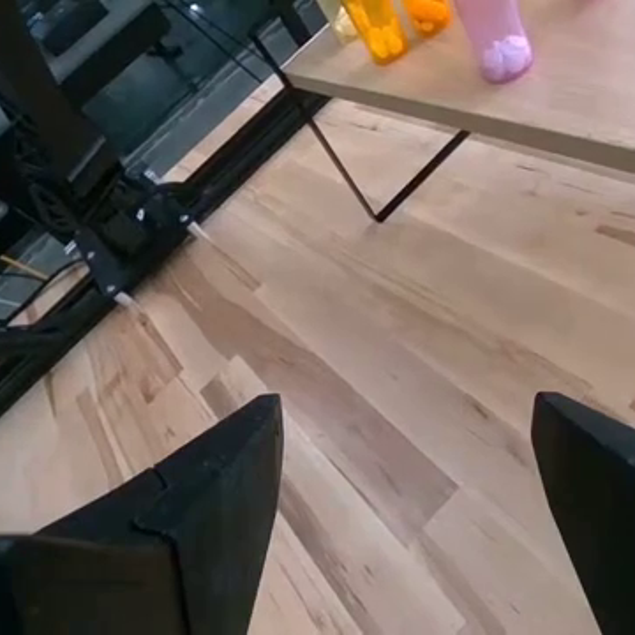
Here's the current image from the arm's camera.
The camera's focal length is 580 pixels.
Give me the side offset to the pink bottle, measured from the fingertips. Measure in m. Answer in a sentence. The horizontal offset in the image from the tool tip to the pink bottle is 0.049 m right.
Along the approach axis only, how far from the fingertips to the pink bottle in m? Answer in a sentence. For the fingertips to be even with the pink bottle, the arm must advance 0.173 m.
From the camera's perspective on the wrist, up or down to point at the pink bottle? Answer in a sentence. Judging by the wrist camera, the tool tip reaches alignment with the pink bottle by moving up.
